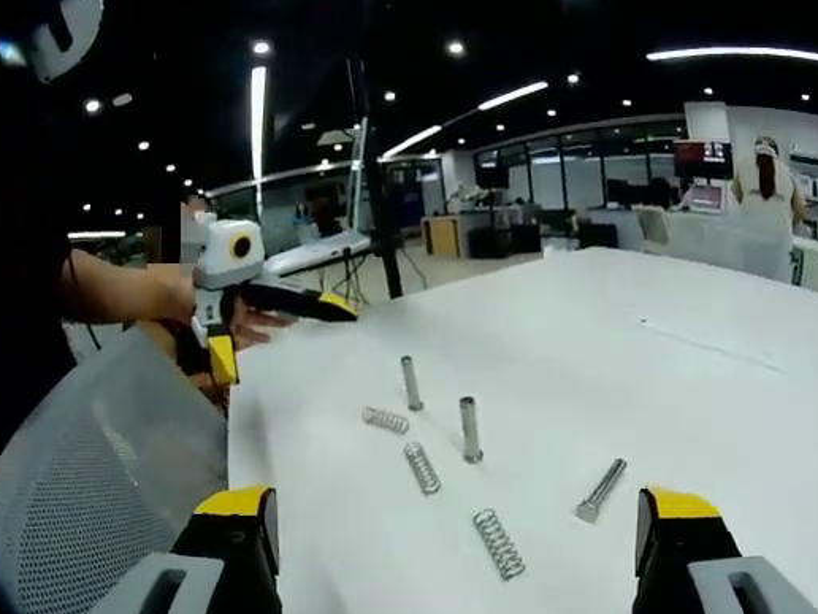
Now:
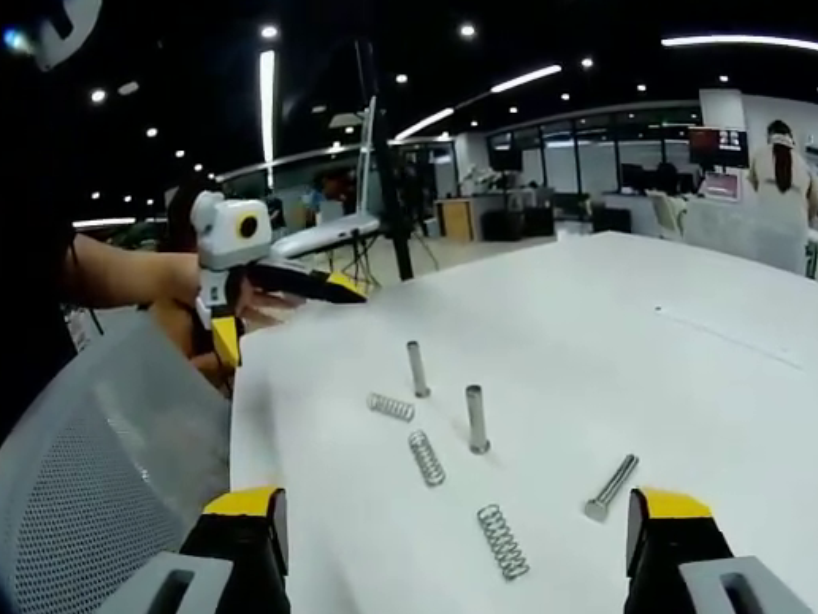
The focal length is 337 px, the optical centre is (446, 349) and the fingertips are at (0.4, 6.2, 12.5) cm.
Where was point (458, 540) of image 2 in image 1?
[454, 544]
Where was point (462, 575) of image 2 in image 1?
[459, 576]
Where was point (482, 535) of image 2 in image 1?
[479, 538]
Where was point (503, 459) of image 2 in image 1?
[495, 467]
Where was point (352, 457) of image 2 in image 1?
[348, 469]
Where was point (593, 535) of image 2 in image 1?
[586, 536]
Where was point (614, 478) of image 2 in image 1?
[603, 481]
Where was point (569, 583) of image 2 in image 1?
[564, 581]
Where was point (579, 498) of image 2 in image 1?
[571, 501]
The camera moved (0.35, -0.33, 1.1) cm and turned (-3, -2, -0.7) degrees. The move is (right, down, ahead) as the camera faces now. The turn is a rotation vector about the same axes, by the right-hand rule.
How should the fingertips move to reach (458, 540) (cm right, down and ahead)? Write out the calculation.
In image 1: (454, 544)
Lens distortion: too large to triangulate
Depth ≈ 18.7 cm
Right of the camera ≈ 0.8 cm
Down from the camera ≈ 11.9 cm
Offset = (right, down, depth) - fingertips = (0.8, 11.9, 18.7) - (0.4, 6.2, 12.5) = (0.4, 5.7, 6.2) cm
Between the fingers? no
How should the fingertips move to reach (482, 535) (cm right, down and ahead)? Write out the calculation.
In image 1: (479, 538)
Lens distortion: too large to triangulate
Depth ≈ 18.8 cm
Right of the camera ≈ 2.3 cm
Down from the camera ≈ 11.7 cm
Offset = (right, down, depth) - fingertips = (2.3, 11.7, 18.8) - (0.4, 6.2, 12.5) = (1.9, 5.5, 6.3) cm
Between the fingers? no
